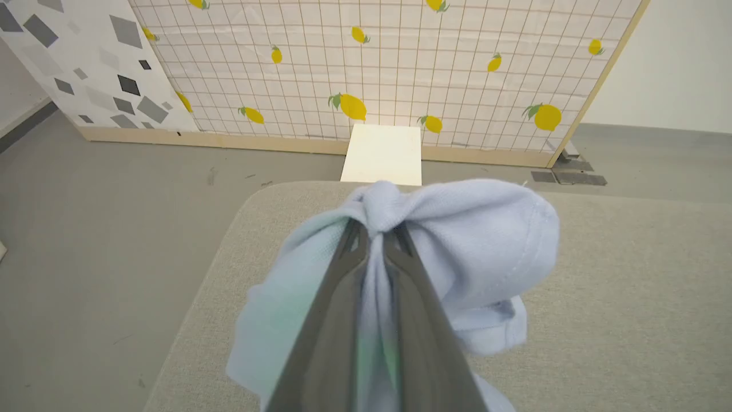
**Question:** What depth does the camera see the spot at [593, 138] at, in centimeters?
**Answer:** Depth: 105.2 cm.

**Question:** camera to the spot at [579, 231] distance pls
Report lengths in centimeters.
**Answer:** Its depth is about 37.3 cm.

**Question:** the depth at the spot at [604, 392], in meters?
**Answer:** Maybe 0.247 m.

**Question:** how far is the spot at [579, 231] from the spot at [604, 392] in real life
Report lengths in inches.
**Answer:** My estimate is 7.8 in.

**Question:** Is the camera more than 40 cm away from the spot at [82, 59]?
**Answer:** Yes

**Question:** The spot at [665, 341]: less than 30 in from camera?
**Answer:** Yes

